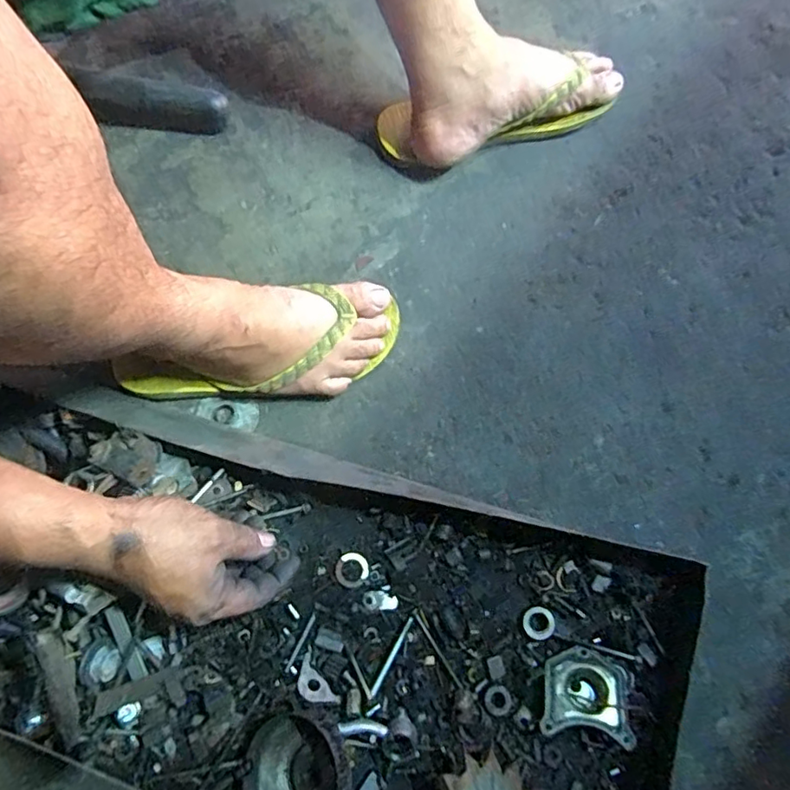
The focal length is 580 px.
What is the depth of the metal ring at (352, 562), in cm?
53.0
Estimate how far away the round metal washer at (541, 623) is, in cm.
51.4
